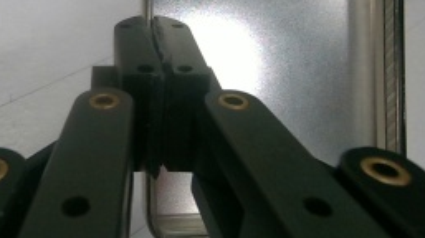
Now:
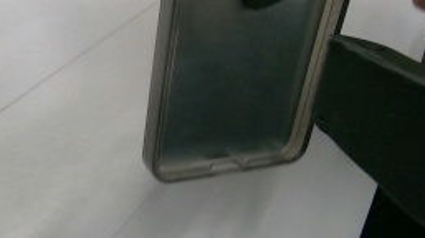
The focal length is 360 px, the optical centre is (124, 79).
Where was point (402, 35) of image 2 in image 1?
out of view
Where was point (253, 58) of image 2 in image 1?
moved
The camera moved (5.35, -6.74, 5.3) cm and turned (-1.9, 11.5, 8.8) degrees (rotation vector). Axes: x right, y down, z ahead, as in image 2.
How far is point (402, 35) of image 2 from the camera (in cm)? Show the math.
Same point in image 1: out of view, so can't triangulate
Depth: about 34.7 cm
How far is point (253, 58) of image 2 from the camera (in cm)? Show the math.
Same point in image 1: it moved, so can't triangulate
Depth: about 15.0 cm
